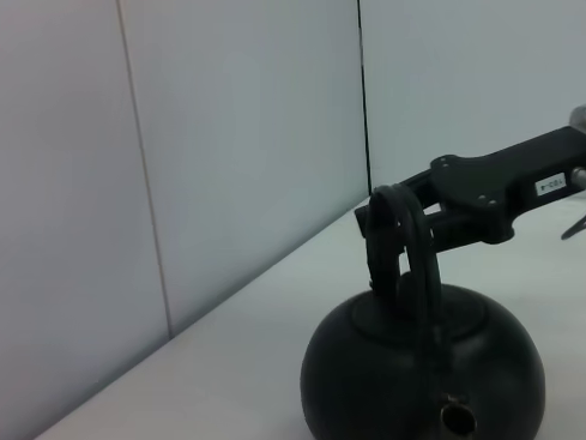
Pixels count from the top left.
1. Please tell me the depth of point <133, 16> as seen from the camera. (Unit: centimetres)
Approximately 54.2 centimetres.
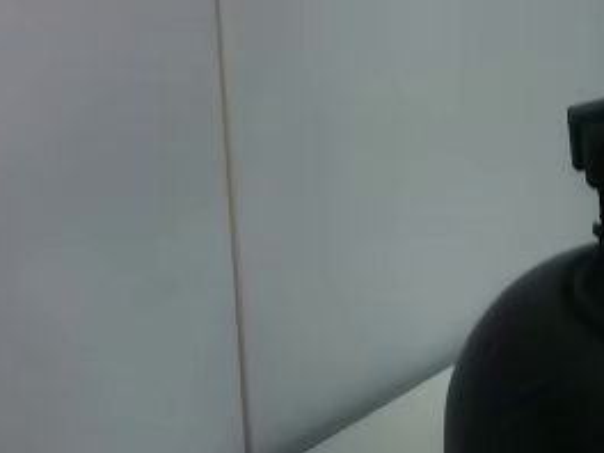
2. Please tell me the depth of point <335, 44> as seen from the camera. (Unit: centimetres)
Approximately 63.0 centimetres.
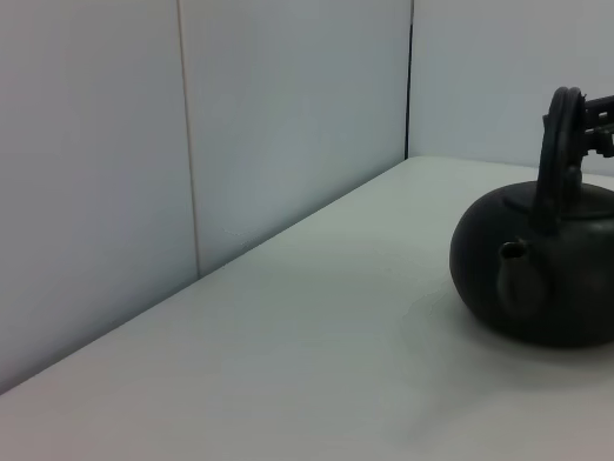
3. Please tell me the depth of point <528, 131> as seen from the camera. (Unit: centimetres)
Approximately 83.5 centimetres.
